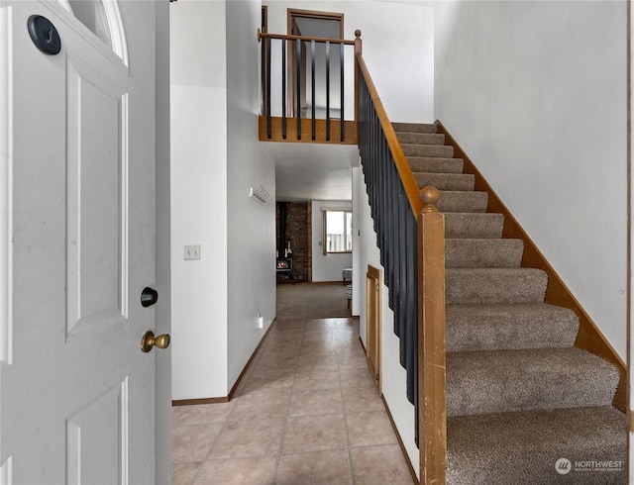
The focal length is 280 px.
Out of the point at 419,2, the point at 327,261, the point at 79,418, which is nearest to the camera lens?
the point at 79,418

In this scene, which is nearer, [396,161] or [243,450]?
[396,161]

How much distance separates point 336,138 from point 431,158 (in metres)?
0.97

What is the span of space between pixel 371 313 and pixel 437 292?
151 cm

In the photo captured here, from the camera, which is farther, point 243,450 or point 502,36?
point 502,36

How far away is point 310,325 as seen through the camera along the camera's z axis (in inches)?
156

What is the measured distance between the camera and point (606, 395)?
1335mm

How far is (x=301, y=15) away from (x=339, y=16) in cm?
56

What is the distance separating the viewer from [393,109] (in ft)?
14.3

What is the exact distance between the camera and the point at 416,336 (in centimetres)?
116

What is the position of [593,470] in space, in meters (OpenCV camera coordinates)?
(1.10, 0.90, 1.12)

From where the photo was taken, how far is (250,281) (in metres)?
2.72

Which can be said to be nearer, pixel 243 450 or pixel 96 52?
pixel 96 52

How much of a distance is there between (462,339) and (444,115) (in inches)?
111

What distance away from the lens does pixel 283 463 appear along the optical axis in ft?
4.94

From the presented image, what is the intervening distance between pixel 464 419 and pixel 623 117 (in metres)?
1.58

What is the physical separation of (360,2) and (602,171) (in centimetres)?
437

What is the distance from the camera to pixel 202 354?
81.3 inches

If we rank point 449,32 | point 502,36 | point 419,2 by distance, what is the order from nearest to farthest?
point 502,36
point 449,32
point 419,2

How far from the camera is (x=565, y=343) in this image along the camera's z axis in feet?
5.11

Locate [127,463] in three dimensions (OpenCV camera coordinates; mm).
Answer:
(-486, 567, 728)

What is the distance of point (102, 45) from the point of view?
2.12 ft

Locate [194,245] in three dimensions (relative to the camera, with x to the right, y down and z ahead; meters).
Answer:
(-0.89, 0.03, 2.06)
